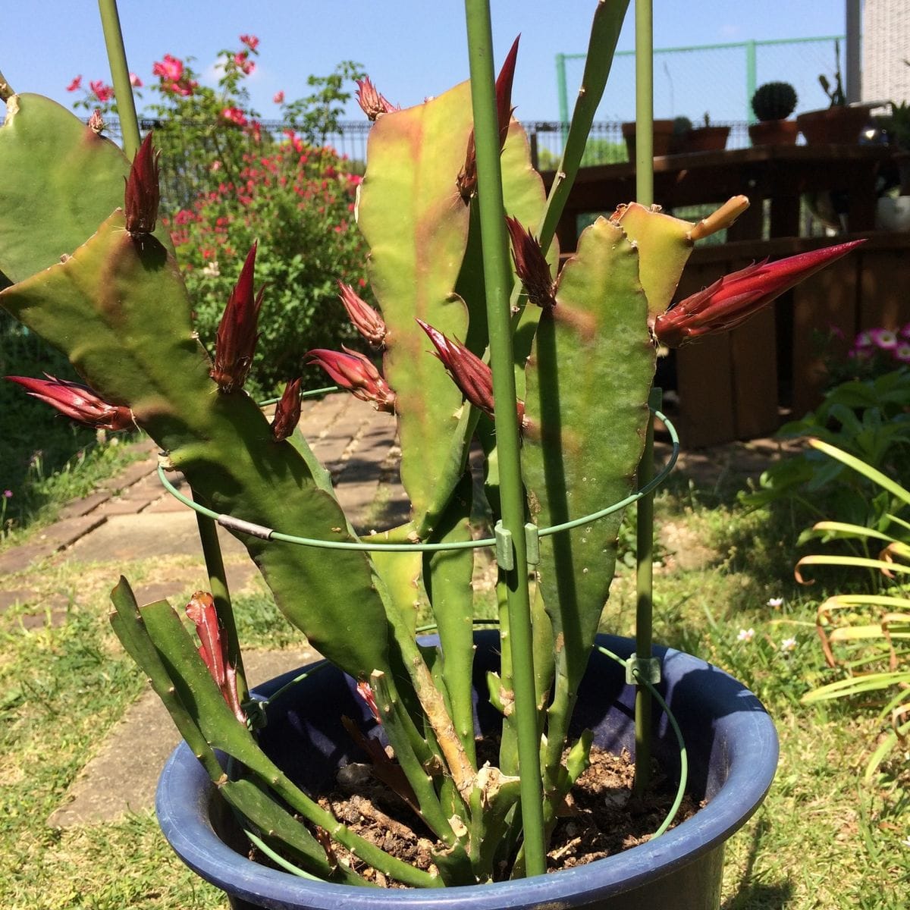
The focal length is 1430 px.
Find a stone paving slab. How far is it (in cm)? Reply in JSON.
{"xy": [145, 751], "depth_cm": 144.3}
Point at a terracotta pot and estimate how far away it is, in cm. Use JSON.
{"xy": [833, 124], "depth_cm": 262.1}
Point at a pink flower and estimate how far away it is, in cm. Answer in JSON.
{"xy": [740, 295], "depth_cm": 82.5}
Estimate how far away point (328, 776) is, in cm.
108.2
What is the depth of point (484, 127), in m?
0.803
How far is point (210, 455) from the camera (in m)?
0.891
